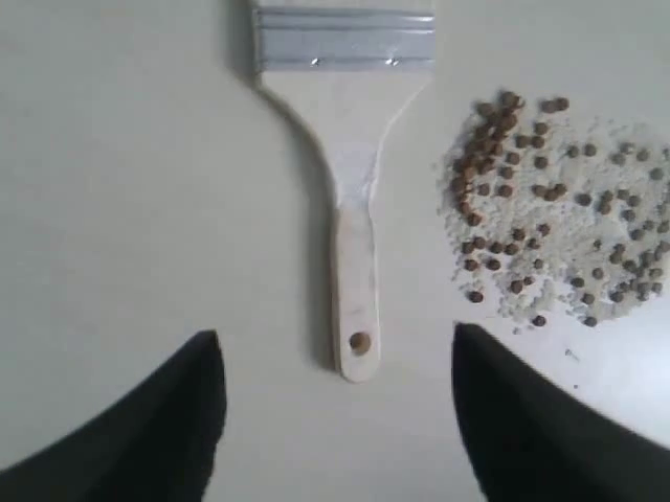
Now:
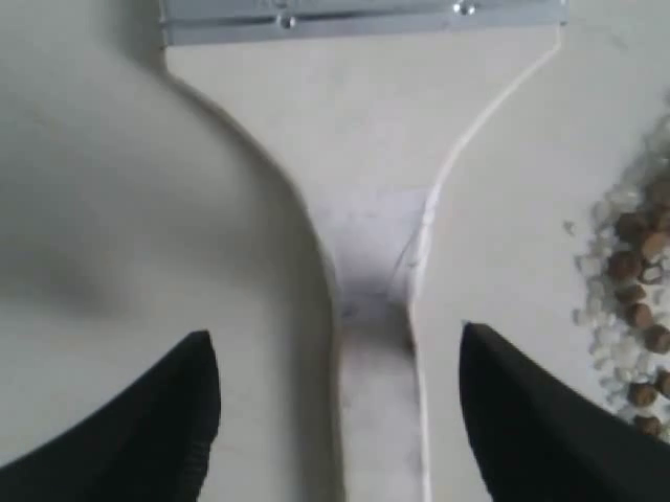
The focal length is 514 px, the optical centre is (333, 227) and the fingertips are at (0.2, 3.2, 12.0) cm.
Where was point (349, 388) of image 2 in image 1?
[341, 243]
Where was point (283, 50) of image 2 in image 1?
[314, 76]
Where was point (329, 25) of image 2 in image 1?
[336, 65]
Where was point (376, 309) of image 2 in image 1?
[354, 203]
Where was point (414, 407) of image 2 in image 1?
[371, 253]
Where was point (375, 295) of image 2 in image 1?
[354, 196]
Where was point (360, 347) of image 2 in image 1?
[346, 222]
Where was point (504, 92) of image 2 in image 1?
[406, 102]
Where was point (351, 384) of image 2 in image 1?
[342, 241]
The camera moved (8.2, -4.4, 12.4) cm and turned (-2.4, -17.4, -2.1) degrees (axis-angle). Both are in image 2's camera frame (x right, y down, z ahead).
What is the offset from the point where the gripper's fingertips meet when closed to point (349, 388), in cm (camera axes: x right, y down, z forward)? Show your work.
Same point in image 1: (341, 243)
Lens distortion: small
With the camera's turn undone = (341, 243) rotated by (2.4, 17.4, 2.1) degrees = (503, 225)
Disparity in y = 225 − 388 = -163 px
Pixels from centre = 225 − 227 = -2 px
Depth = (focal length × move down − pixels from centre × move ahead) / disparity = (514 × (-4.4) − (-2) × 12.4) / (-163) = (-2261.6 − (-24.8)) / (-163) = -2236.8 / (-163) = 13.7 cm
Right of the camera = (x − centre x) × depth / focal length = (349 − 333) × 13.7 / 514 = 0.4 cm
Down from the camera = (y − centre y) × depth / focal length = (388 − 227) × 13.7 / 514 = 4.3 cm
From the fingertips = (right, down, depth) − fingertips = (0.4, 4.3, 13.7) − (0.2, 3.2, 12.0) = (0.2, 1.1, 1.7) cm
Would closing now pinch that exact spot? maybe
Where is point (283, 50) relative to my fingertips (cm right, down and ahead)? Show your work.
Same point in image 1: (314, 76)
Lens distortion: small
With the camera's turn undone = (314, 76) rotated by (2.4, 17.4, 2.1) degrees = (481, 48)
Disparity in x = 481 − 283 = 198 px
Pixels from centre = 481 − 333 = 148 px
Depth = (focal length × move right − pixels from centre × move ahead) / disparity = (514 × 8.2 − 148 × 12.4) / 198 = (4214.8 − 1835.2) / 198 = 2379.6 / 198 = 12.0 cm
Right of the camera = (x − centre x) × depth / focal length = (283 − 333) × 12.0 / 514 = -1.2 cm
Down from the camera = (y − centre y) × depth / focal length = (50 − 227) × 12.0 / 514 = -4.1 cm
From the fingertips = (right, down, depth) − fingertips = (-1.2, -4.1, 12.0) − (0.2, 3.2, 12.0) = (-1.4, -7.3, 0.0) cm
Would closing now pinch that exact spot? no
